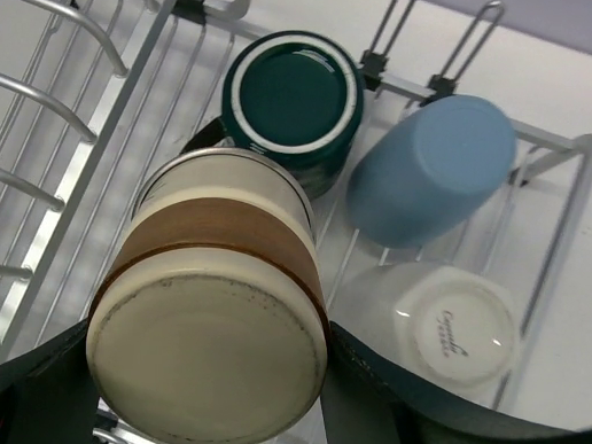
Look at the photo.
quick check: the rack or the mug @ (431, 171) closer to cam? Between the mug @ (431, 171) and the rack, the nearer to the camera turns out to be the rack.
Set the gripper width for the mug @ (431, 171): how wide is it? A grasp on the mug @ (431, 171) requires a jaw opening of about 0.062 m.
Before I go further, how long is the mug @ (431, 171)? The span of the mug @ (431, 171) along its longest direction is 0.113 m.
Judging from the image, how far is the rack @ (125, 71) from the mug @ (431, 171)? distance from the rack @ (125, 71) to the mug @ (431, 171) is roughly 0.152 m
